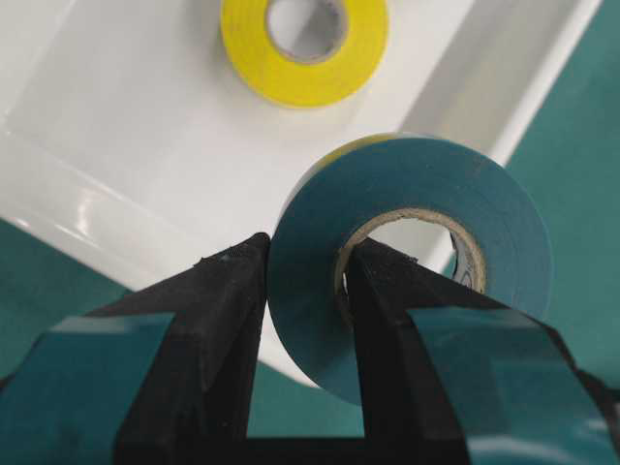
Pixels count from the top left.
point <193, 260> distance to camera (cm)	29.0
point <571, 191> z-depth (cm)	31.5
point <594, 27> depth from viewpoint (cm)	30.9
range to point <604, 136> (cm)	31.4
